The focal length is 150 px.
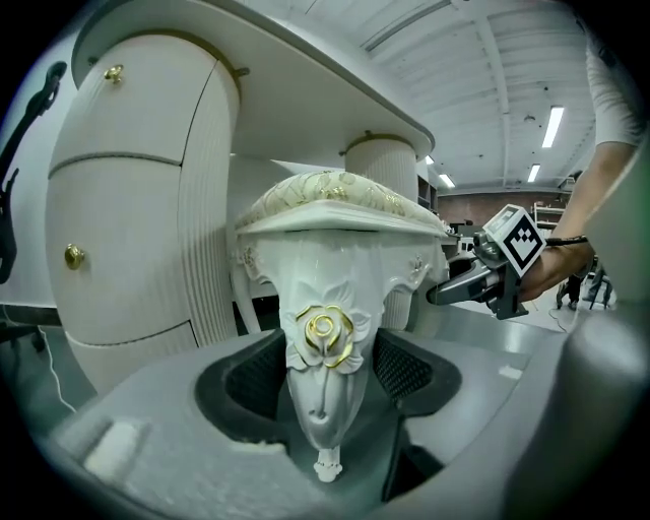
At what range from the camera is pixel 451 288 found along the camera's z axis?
0.183 m
